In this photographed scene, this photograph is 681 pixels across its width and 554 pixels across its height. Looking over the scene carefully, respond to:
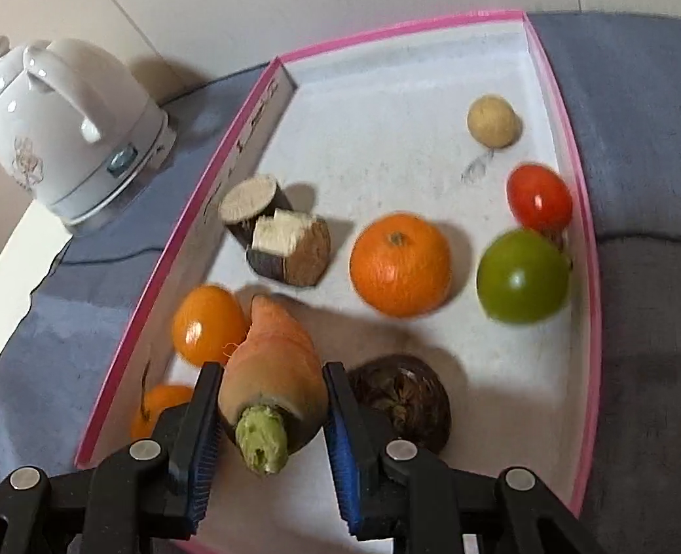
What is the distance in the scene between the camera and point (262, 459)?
89 millimetres

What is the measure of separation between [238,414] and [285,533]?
66 millimetres

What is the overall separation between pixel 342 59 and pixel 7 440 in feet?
1.197

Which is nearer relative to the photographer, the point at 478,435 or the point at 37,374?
the point at 478,435

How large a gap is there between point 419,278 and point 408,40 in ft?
0.615

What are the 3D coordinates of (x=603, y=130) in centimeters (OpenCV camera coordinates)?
(13.9, -7.2, 16.5)

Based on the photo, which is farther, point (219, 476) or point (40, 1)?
point (40, 1)

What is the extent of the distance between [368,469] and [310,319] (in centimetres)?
10.2

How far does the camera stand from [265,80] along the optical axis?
10.19 inches

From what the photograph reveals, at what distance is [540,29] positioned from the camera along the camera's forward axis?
8.75 inches

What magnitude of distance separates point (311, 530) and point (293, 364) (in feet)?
0.223

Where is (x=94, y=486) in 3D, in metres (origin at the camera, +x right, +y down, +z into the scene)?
(-0.044, 0.040, 0.058)

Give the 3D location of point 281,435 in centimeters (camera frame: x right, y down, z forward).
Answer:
(-1.3, 3.8, 9.1)

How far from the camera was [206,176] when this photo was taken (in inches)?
8.46

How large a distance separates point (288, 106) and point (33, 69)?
0.187m

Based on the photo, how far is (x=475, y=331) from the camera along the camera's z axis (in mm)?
144

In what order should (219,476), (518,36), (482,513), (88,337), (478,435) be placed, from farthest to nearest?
1. (88,337)
2. (518,36)
3. (219,476)
4. (478,435)
5. (482,513)

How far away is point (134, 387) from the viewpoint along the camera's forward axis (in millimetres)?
171

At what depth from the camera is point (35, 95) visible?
214 mm

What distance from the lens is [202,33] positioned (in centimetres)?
31.1

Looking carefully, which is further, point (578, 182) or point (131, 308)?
point (131, 308)

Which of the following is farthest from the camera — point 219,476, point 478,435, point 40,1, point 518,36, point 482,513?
point 40,1

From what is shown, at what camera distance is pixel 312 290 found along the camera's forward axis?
0.596ft
